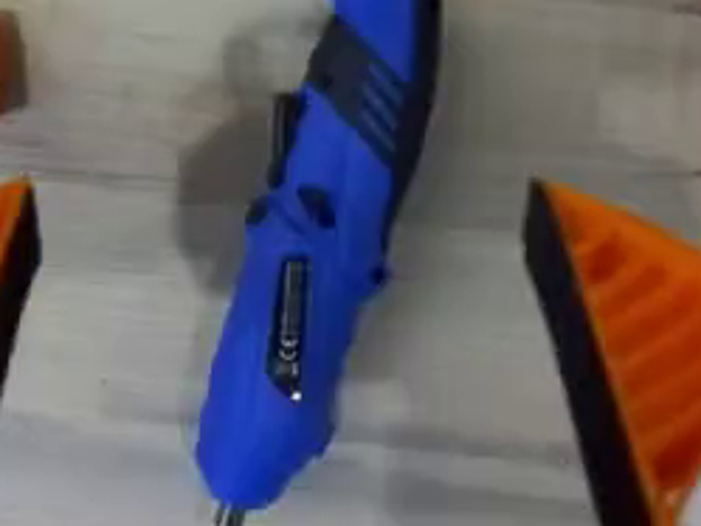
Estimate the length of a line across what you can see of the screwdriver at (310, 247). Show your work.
True span ≈ 5.2 cm
Edges: (246, 230), (387, 269)
Apparent span = sqrt((387 - 246)^2 + (269 - 230)^2) = 146 px
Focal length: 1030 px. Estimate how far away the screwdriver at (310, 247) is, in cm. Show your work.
Depth = focal length * true span / apparent span = 1030 * 5.2 / 146 = 36.7 cm
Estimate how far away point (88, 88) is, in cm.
39.4
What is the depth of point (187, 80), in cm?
39.3
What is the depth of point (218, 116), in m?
0.394
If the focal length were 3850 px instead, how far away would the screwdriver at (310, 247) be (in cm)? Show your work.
Depth = focal length * true span / apparent span = 3850 * 5.2 / 146 = 137.1 cm
